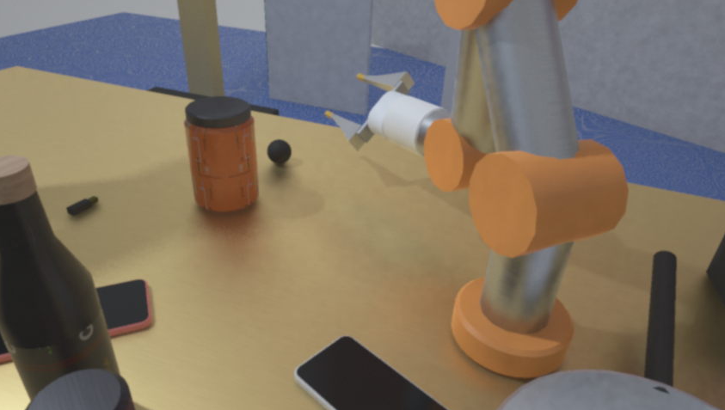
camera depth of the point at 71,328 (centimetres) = 33
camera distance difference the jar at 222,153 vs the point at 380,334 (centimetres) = 13
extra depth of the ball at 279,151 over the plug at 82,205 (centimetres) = 13
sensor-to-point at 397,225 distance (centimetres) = 68
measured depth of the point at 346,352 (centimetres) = 47
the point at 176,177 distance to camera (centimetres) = 77
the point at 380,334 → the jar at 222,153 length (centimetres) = 31
